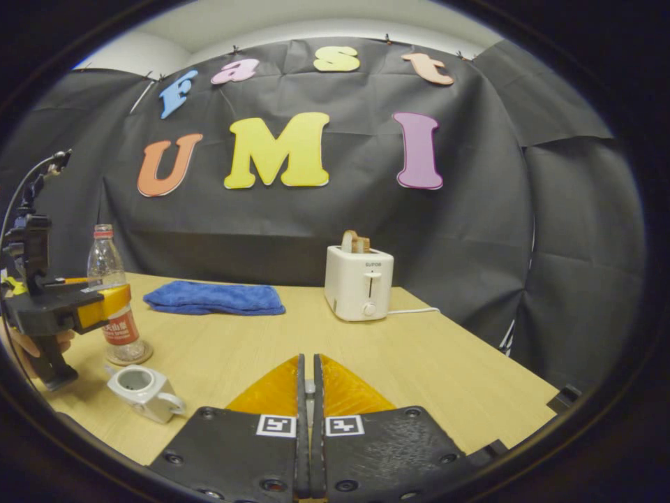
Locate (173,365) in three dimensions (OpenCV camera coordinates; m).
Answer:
(-0.235, 0.194, 0.227)

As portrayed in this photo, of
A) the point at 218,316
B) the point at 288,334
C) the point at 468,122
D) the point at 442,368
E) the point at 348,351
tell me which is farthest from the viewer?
the point at 468,122

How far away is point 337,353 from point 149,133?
1233mm

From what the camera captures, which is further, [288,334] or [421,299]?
[421,299]

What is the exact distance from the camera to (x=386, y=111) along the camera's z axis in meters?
0.611

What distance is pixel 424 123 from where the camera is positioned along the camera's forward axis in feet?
1.856

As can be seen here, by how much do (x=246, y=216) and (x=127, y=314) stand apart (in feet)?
1.709

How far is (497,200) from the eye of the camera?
0.555 metres

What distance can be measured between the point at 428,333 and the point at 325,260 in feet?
1.285

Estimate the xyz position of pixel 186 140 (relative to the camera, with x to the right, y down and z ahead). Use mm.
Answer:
(-572, -515, 645)

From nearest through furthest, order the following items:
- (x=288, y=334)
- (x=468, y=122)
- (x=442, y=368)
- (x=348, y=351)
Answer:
1. (x=442, y=368)
2. (x=348, y=351)
3. (x=288, y=334)
4. (x=468, y=122)

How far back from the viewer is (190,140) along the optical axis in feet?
2.117

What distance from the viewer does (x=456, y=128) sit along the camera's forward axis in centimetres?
55.7

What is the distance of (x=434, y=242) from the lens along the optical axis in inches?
25.17

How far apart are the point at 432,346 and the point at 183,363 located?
420mm

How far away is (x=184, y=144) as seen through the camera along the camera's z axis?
25.36 inches

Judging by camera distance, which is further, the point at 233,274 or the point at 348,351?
the point at 233,274

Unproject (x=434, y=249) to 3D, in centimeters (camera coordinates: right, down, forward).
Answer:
(30.6, -0.7, 64.2)

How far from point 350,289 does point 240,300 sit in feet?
0.886

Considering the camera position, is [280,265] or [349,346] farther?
[280,265]

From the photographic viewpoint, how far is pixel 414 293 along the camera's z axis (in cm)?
68.8

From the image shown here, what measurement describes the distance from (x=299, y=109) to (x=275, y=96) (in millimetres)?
142

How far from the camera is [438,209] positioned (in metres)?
0.614
